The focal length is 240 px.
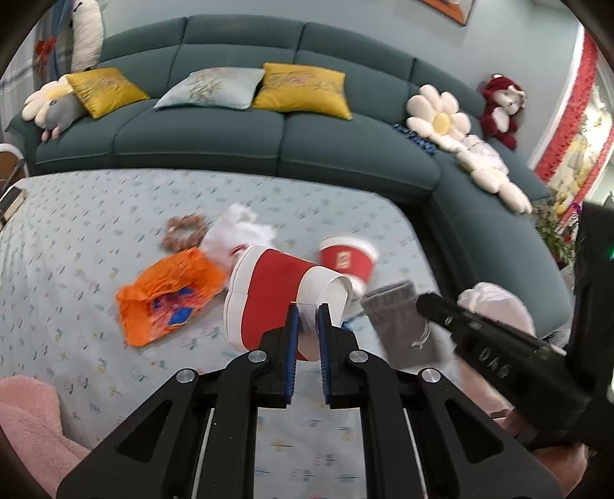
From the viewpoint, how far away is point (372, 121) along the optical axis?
41.06 inches

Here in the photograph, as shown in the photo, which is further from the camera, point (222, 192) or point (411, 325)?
point (222, 192)

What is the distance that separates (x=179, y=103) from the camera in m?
0.73

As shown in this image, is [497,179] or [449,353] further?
[497,179]

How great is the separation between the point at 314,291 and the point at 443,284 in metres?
1.07

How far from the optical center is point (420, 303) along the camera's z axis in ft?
0.55

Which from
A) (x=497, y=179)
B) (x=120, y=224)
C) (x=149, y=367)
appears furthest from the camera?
(x=497, y=179)

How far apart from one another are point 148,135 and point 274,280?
89.9cm

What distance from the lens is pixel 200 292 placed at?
0.857 ft

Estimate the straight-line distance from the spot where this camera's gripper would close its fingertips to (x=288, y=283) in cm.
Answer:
2.6

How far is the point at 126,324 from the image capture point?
20.7 centimetres

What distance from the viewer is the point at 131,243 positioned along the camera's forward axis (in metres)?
0.29

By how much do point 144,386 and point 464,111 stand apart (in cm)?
200.6

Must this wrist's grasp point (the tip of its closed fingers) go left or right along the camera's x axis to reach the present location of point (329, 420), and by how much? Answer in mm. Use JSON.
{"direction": "right", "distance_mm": 23}

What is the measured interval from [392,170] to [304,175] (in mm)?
351

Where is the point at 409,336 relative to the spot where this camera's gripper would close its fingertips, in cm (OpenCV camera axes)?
(8.3, 3.7, 4.1)

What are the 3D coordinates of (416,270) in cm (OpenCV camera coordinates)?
(19.1, 3.7, 38.6)

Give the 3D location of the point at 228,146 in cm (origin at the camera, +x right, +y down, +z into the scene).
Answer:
(-28.1, -36.2, 74.8)

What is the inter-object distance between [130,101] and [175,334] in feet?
4.35

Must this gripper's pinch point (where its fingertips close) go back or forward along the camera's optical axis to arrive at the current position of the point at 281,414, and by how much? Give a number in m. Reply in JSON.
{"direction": "forward", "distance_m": 0.075}

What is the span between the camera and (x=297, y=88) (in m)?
0.86

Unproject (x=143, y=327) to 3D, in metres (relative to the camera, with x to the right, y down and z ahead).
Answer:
(-0.193, 0.092, 0.217)

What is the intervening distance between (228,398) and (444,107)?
1683 millimetres

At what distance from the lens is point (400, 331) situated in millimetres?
175

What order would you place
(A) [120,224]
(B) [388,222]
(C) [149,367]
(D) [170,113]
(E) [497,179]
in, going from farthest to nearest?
(E) [497,179] → (D) [170,113] → (B) [388,222] → (A) [120,224] → (C) [149,367]

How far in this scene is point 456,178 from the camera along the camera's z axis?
871mm

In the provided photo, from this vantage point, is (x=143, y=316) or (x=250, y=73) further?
(x=250, y=73)
